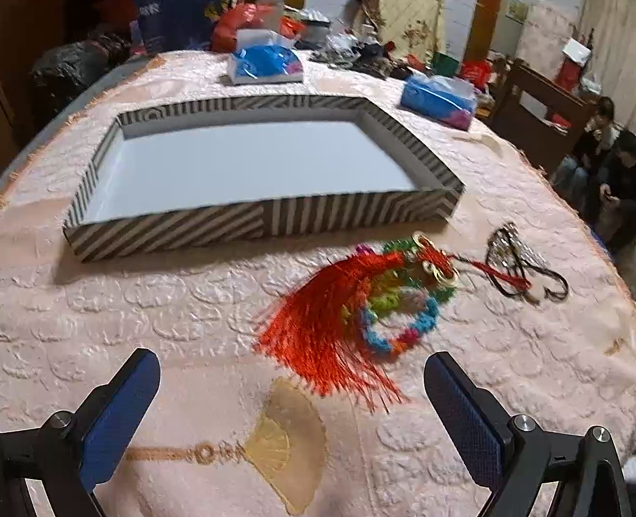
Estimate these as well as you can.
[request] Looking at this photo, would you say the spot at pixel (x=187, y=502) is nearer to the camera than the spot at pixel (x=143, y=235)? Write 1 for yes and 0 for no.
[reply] 1
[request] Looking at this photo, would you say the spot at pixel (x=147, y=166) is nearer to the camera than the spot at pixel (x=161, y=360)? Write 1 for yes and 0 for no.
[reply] 0
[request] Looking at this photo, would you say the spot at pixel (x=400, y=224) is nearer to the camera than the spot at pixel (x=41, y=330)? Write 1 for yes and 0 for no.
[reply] 0
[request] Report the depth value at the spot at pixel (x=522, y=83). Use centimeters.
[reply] about 81.7 cm
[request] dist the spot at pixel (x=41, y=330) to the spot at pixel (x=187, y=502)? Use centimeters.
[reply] about 14.9 cm
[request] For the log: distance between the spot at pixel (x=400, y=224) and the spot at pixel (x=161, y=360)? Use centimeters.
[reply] about 21.3 cm
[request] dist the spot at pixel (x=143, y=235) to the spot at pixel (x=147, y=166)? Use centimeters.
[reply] about 13.5 cm
